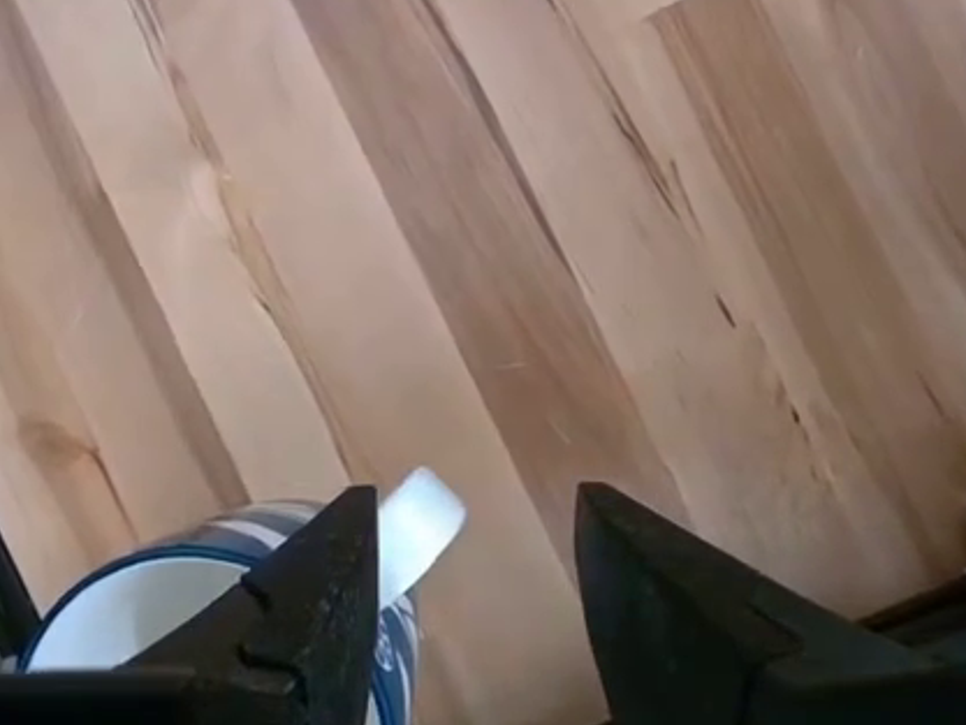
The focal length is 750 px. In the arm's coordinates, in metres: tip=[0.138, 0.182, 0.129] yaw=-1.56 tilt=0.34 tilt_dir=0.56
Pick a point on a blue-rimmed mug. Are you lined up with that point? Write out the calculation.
Blue-rimmed mug: at (133, 608)
Going straight down, the gripper lands at: (524, 419)
Gap right in the image: about -0.087 m
Gap up in the image: about -0.037 m
Image right, in the arm's axes = (cos(yaw), sin(yaw)) = (cos(-1.56), sin(-1.56)) = (0.011, -1.000)
Image up, in the arm's axes = (-sin(yaw), cos(yaw)) = (1.000, 0.011)
Move = gap right * image right + gap up * image up = -0.087 * (0.011, -1.000) + (-0.037) * (1.000, 0.011) = (-0.038, 0.087) m
Goal = tip + move = (0.138, 0.182) + (-0.038, 0.087) = (0.100, 0.269) m
Distance to move = sqrt((-0.038)^2 + 0.087^2) = 0.095 m
Lined up (within 0.02 m)? 0.095 >= 0.02, so no
